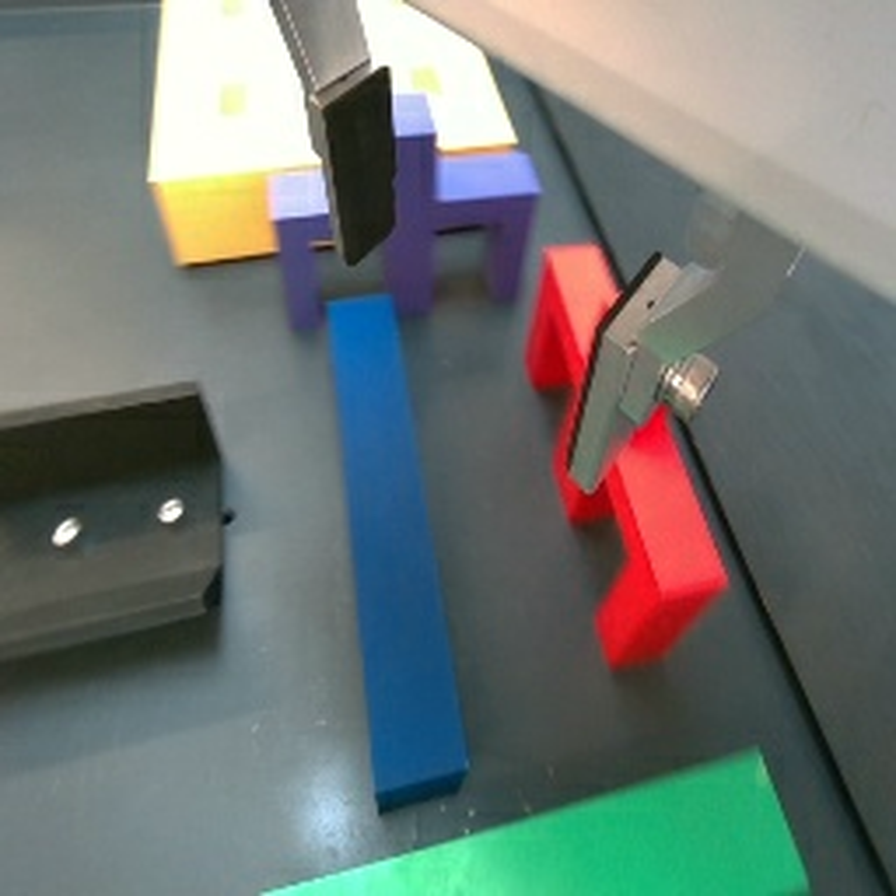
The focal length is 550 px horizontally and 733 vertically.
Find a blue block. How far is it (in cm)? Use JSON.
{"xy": [418, 743], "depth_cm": 21.5}
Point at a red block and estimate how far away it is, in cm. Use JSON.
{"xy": [673, 572], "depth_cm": 22.2}
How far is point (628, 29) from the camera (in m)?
0.065
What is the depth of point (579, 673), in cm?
26.9
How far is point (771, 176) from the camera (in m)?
0.060
